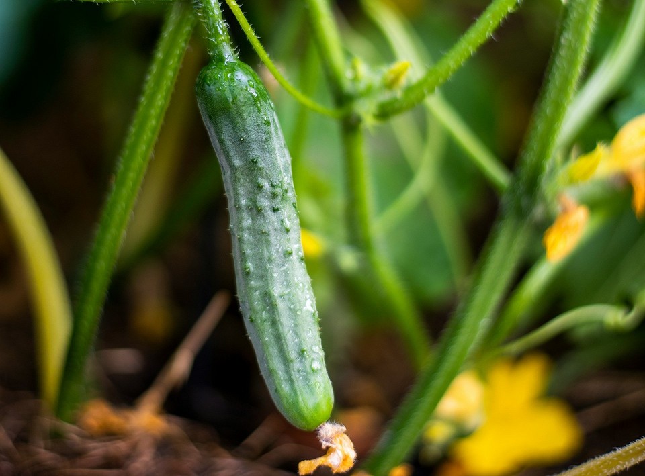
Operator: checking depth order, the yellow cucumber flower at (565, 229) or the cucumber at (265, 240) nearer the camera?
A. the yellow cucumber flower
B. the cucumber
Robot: B
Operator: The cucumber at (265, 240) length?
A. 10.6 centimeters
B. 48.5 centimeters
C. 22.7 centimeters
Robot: A
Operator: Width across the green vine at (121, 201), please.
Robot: 0.8 centimeters
